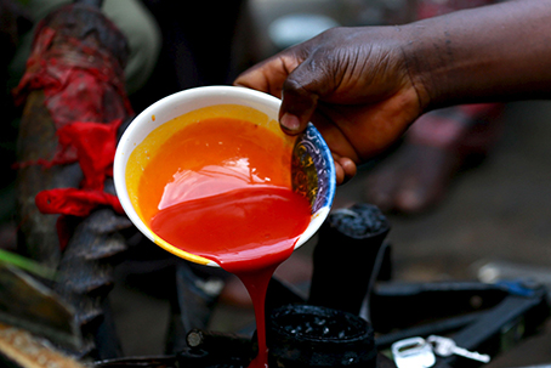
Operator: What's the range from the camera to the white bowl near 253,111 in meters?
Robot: Around 0.540 m
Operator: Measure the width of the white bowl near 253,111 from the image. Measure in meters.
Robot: Around 0.134 m
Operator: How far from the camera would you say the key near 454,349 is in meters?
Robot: Around 0.553 m
